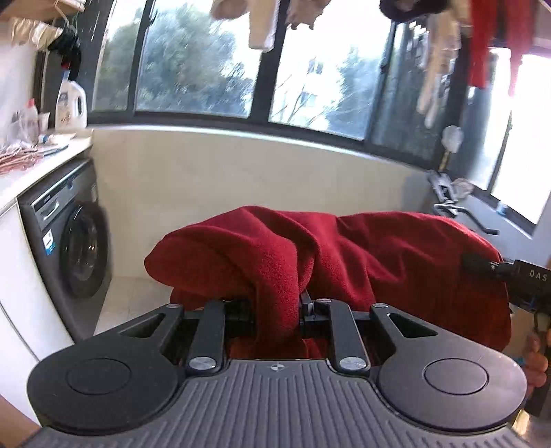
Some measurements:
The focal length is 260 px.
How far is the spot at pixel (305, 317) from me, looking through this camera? Roughly 10.2 cm.
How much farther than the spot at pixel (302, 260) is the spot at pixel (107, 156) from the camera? Roughly 100.2 cm.
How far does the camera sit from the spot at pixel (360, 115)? Roughly 142.7 cm.
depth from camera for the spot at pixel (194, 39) Roughly 109.3 cm.
